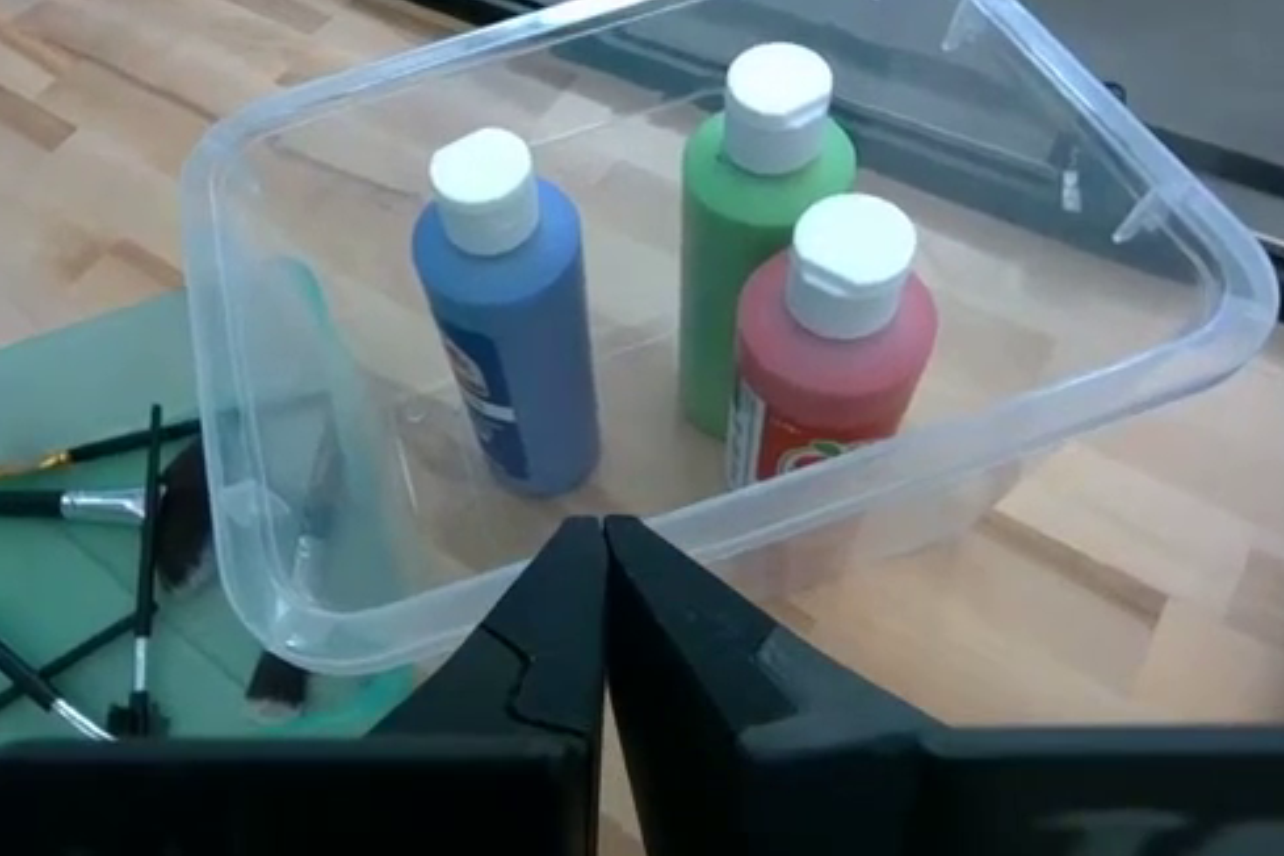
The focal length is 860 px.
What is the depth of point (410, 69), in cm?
29.4
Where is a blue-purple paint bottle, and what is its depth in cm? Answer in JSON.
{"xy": [494, 240], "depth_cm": 23.7}
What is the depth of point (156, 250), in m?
0.457
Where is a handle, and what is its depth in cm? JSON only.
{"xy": [17, 502], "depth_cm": 37.7}
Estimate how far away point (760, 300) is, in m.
0.227
